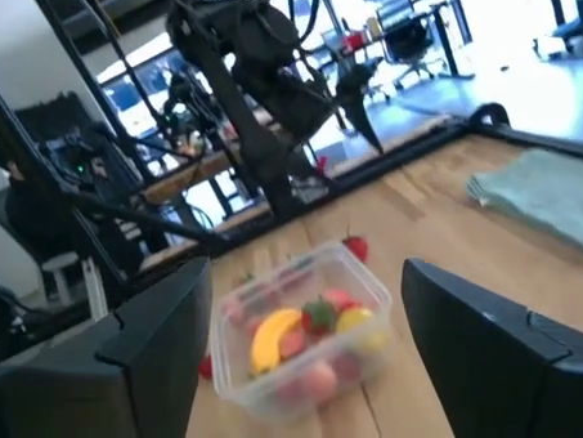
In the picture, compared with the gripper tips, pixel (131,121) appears higher.
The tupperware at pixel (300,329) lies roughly 363 millimeters from the fingertips.
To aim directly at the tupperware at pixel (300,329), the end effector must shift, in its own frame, down.
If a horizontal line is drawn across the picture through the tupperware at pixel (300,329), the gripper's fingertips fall above it.
